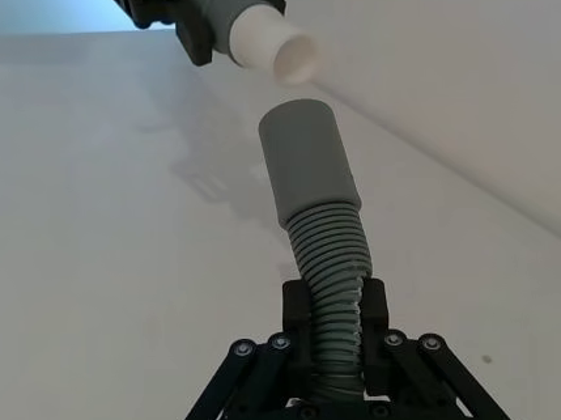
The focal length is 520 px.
Query: I need the actual distance from pixel x=298, y=373 to pixel x=415, y=350, not the on-screen one.
Result: Approximately 33 mm.
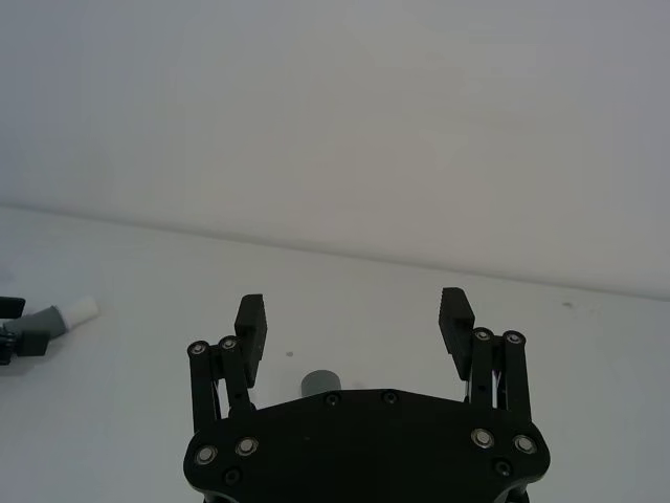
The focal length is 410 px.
Query: I need the actual distance from pixel x=268, y=144 to pixel x=89, y=31, not the on-screen one.
Result: Approximately 212 mm.
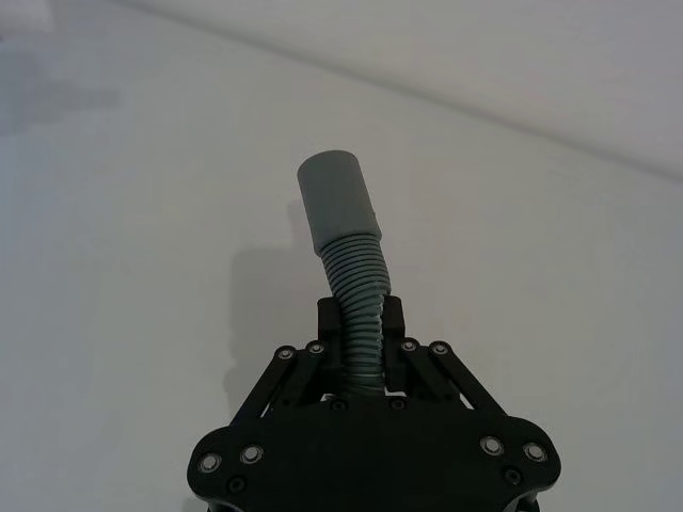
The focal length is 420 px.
Query: I need the actual distance from pixel x=355, y=456 to pixel x=304, y=63, not the on-screen one.
Result: Approximately 328 mm.
